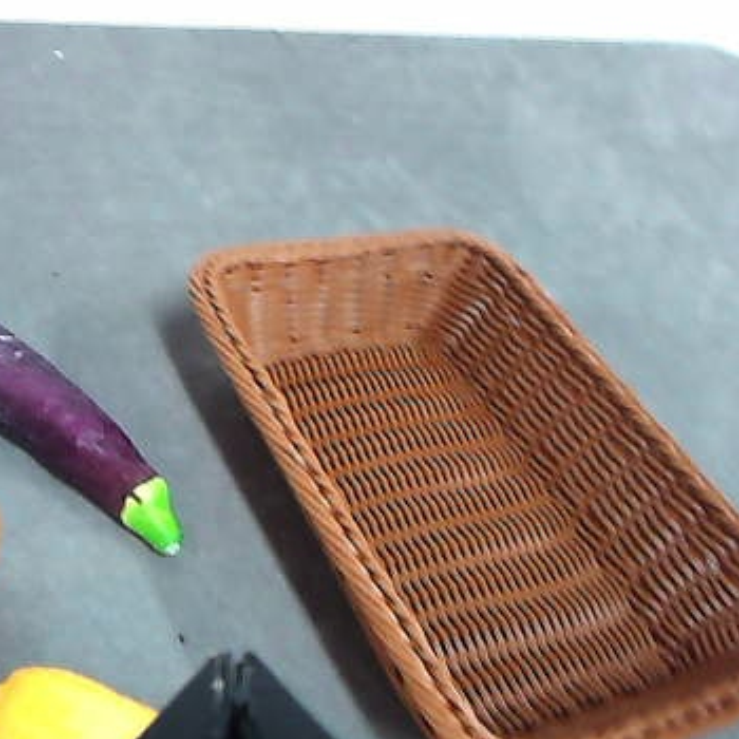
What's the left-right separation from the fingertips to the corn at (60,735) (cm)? left 5.7
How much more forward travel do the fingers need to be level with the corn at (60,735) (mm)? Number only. 154
